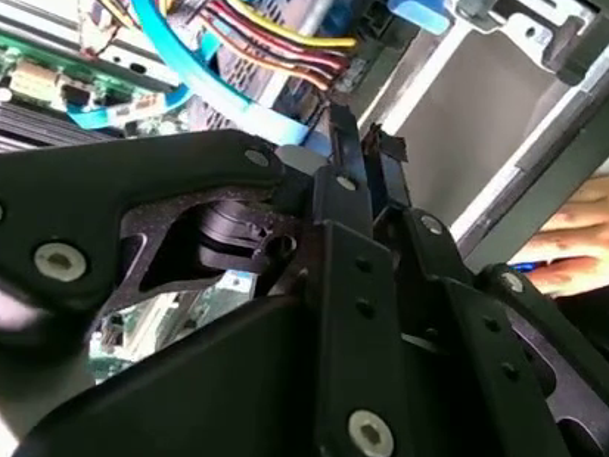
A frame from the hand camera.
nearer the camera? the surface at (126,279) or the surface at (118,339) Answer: the surface at (126,279)
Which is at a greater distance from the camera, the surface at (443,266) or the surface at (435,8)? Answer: the surface at (435,8)
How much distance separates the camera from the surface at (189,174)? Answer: 0.096 m
